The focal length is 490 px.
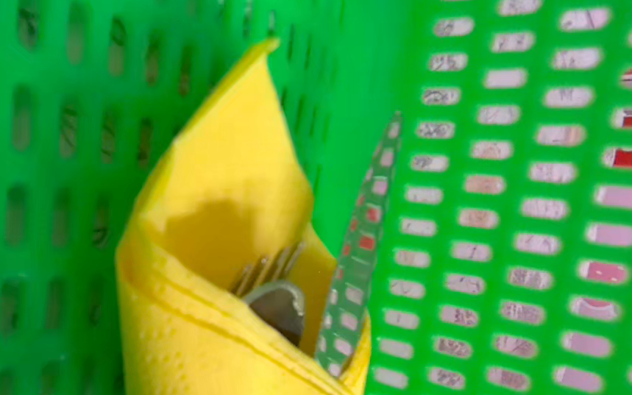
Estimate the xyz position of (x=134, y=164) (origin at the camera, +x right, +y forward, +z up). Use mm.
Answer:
(-29, 75, 5)

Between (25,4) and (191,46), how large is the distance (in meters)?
0.03

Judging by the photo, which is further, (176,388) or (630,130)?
(630,130)

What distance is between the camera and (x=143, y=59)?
0.07m

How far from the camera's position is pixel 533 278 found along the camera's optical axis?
111 millimetres

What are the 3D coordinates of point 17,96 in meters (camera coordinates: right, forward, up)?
(-0.038, 0.058, 0.012)

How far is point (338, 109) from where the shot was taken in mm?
127

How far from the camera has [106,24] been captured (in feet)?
0.23

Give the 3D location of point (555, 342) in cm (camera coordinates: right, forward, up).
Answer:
(4.6, 10.9, -2.8)

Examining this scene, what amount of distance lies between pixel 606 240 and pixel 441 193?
0.03 metres

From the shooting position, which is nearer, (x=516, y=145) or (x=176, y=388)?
(x=176, y=388)

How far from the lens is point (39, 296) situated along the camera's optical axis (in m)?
0.06

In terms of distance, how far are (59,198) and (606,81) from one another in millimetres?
101

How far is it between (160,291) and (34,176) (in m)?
0.02

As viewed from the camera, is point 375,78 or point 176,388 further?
point 375,78

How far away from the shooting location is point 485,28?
0.385 ft

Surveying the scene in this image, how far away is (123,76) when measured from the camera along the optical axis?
72 millimetres

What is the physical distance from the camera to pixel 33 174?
6.0 centimetres

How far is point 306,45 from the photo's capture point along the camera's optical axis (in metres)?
0.12

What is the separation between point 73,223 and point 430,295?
8.0cm

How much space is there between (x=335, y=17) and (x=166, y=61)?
2.15 inches
